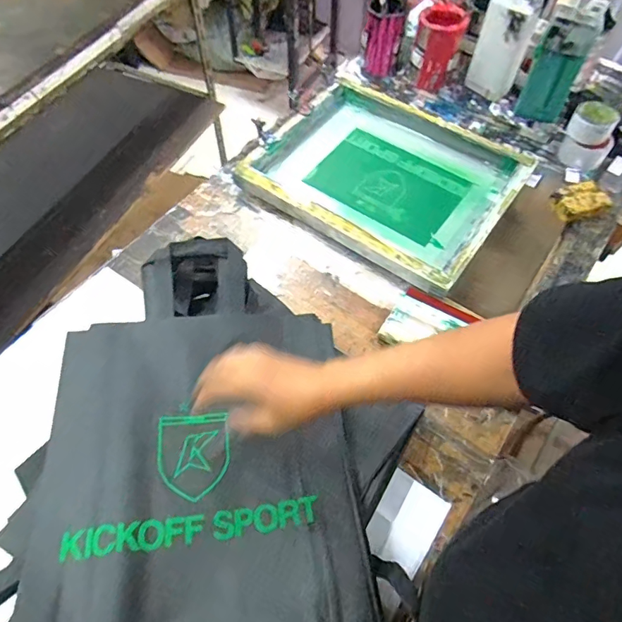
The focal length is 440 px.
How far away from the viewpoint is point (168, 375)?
0.639 metres

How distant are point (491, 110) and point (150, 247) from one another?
0.855 meters

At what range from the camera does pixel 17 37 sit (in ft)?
4.162

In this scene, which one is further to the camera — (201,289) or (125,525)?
(201,289)

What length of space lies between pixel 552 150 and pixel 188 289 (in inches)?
34.58

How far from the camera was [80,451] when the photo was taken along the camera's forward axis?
0.573 metres

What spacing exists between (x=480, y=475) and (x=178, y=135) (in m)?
1.870

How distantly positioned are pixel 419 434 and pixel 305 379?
0.937 feet

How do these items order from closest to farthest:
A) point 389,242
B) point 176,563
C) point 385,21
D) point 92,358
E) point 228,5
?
point 176,563
point 92,358
point 389,242
point 385,21
point 228,5

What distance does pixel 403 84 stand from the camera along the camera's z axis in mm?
1131

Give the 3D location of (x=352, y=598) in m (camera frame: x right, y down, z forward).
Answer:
(0.046, 0.315, 0.486)

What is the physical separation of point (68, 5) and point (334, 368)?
1.396m

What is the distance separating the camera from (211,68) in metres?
2.497

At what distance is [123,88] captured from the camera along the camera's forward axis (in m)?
1.817

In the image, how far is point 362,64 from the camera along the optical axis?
1177 millimetres

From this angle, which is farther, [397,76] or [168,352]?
[397,76]

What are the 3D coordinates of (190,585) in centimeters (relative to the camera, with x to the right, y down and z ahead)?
(-13.3, 30.3, 48.9)

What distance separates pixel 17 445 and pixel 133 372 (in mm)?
280

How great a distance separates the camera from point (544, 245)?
0.940m

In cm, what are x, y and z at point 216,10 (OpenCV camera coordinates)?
(-47.6, -150.6, 222.4)

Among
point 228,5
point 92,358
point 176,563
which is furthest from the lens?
point 228,5

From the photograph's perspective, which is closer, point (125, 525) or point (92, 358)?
point (125, 525)

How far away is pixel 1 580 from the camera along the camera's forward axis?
1.631 feet
